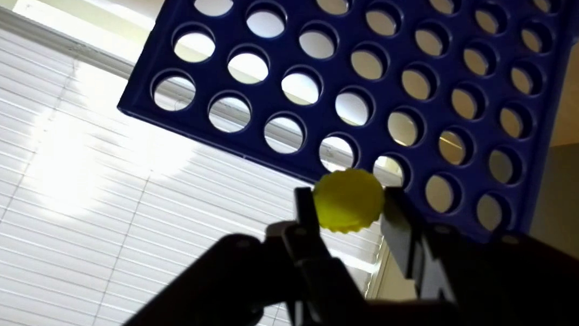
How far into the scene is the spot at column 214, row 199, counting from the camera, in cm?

78.6 centimetres or so.

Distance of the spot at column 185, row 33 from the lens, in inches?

The camera is 9.4 inches from the spot at column 185, row 33.

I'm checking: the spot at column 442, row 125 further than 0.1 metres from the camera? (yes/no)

yes

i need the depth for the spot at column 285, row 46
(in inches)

Looks like 9.6 inches.

